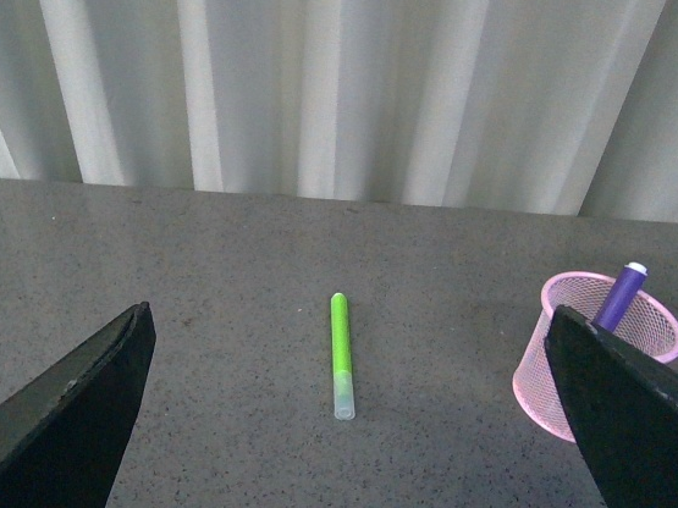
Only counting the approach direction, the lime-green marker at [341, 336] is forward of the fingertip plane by 24.8 centimetres.
